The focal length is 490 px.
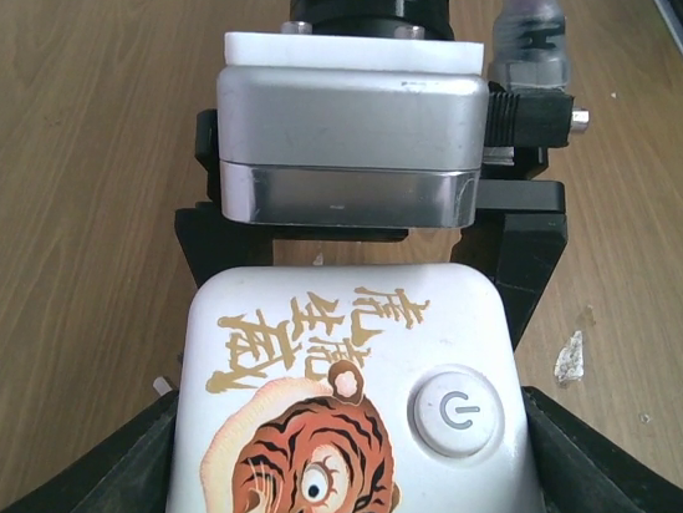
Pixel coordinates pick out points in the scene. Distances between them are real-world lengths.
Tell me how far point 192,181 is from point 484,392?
0.821 ft

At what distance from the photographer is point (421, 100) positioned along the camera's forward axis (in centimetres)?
7.4

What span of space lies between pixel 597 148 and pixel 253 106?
0.289 meters

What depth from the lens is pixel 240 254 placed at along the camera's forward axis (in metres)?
0.134

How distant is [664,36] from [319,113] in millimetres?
398

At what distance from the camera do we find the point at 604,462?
64mm

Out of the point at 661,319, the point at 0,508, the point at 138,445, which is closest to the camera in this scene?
the point at 138,445

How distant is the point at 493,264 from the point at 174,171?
21.9 cm

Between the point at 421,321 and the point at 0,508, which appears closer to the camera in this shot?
the point at 421,321

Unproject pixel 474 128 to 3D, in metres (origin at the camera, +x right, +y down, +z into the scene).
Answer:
(0.021, -0.020, 0.077)

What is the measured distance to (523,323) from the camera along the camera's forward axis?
13.9 centimetres

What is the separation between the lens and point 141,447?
0.070 meters

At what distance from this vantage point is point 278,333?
8.1 centimetres

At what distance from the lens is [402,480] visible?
6.2 cm

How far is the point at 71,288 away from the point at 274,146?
0.225m

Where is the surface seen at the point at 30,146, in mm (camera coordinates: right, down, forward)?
(-194, -69, 304)

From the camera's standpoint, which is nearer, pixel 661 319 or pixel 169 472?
pixel 169 472

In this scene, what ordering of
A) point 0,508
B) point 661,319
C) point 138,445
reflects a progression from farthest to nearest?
1. point 661,319
2. point 0,508
3. point 138,445

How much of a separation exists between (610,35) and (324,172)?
1.229 feet

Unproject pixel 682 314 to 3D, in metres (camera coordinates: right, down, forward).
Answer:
(0.177, 0.030, 0.247)

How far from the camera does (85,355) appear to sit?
0.240 meters

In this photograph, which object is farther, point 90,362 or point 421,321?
point 90,362

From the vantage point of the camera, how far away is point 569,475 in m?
0.069
